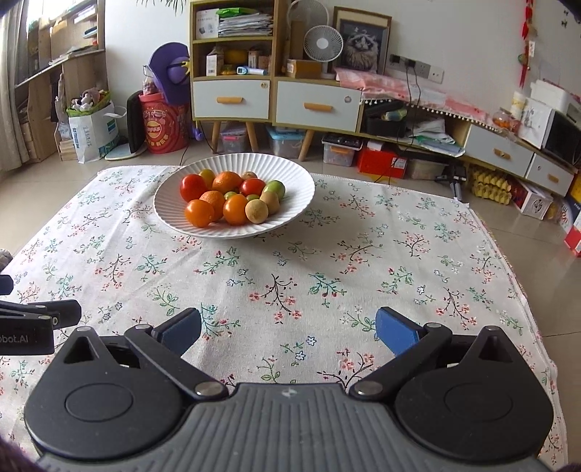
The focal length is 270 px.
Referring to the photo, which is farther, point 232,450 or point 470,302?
point 470,302

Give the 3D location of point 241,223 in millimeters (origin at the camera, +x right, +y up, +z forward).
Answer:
(-53, 27, 304)

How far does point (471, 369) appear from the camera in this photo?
0.055m

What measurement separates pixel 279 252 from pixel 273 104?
3.167ft

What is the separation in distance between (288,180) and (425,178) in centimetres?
110.6

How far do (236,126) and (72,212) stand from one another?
1.003 m

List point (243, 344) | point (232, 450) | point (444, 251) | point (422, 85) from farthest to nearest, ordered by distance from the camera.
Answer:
point (422, 85), point (444, 251), point (243, 344), point (232, 450)

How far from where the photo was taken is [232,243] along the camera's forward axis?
0.306 m

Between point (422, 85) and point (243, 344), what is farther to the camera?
point (422, 85)

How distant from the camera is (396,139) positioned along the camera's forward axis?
3.476 feet

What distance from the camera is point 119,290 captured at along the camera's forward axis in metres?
0.250

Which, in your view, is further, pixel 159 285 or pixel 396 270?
pixel 396 270

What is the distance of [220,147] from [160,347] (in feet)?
4.377

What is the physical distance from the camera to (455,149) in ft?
3.296

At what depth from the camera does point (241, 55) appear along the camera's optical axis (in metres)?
1.025

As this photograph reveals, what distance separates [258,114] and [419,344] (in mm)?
1196

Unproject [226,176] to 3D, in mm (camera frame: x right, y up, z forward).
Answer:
(-81, 93, 343)

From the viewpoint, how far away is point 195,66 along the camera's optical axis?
3.165 feet

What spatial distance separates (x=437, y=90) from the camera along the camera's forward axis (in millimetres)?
1066

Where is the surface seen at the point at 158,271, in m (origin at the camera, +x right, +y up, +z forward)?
(-0.144, -0.028, 0.276)

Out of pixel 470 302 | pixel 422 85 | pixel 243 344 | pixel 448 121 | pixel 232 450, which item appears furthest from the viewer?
pixel 448 121

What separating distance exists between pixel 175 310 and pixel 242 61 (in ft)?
4.058

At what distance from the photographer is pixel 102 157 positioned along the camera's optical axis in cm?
127.4
